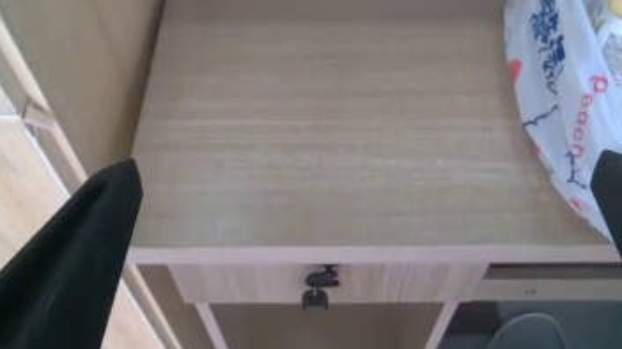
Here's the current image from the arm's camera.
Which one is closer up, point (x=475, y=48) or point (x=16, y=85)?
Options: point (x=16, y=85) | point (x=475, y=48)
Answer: point (x=16, y=85)
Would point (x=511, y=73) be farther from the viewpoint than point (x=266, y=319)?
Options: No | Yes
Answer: No
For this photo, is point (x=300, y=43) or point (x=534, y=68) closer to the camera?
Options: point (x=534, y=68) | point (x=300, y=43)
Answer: point (x=534, y=68)
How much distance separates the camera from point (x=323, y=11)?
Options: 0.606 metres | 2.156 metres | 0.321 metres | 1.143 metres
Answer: 0.606 metres
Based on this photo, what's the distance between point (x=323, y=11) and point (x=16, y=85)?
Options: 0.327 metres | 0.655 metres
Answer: 0.327 metres
